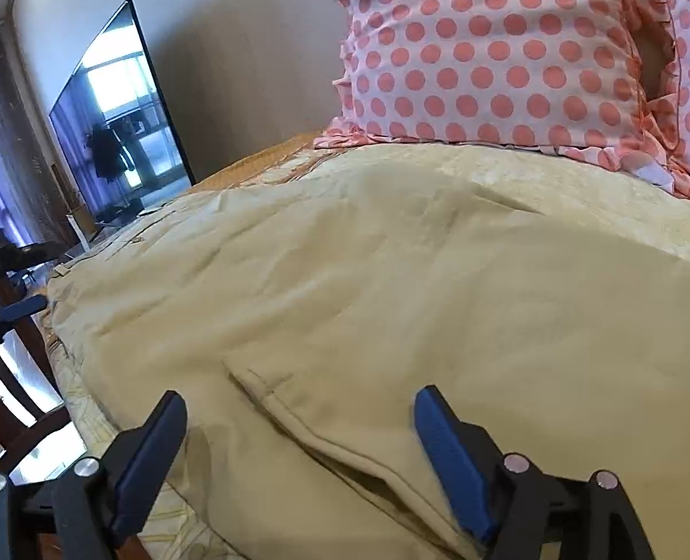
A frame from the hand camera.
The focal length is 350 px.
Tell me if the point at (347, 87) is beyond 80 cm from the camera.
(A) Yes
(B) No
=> B
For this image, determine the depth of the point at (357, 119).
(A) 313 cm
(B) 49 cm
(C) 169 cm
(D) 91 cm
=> B
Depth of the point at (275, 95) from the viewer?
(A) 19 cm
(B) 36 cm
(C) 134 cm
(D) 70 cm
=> D
